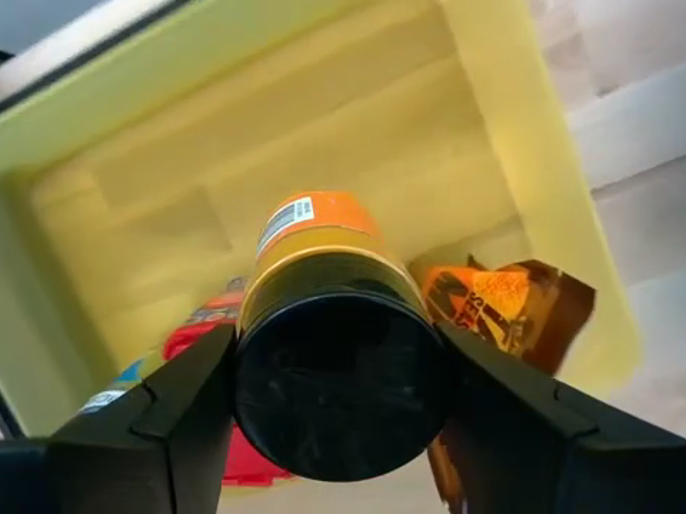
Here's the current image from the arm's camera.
> The orange label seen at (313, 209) stays put; to reach it, must the black lid move farther from the camera or closer to it?
a) closer
b) farther
b) farther
> In the frame, is the orange label to the right or to the left of the yellow bin seen at (85, 213)?
a) right
b) left
a) right
> To bring the yellow bin seen at (85, 213) to the black lid, should the robot move it toward the left or the right side of the image?
a) right
b) left
a) right
> Picture-wise, does getting the orange label to the black lid require moving it down or up?
a) down
b) up
a) down
> Is the black lid too wide to be grasped by fingers that can open only to 1.1 inches?
a) Yes
b) No
a) Yes
> Toward the yellow bin seen at (85, 213), does the black lid need to move up or down in the image?
a) up
b) down
a) up
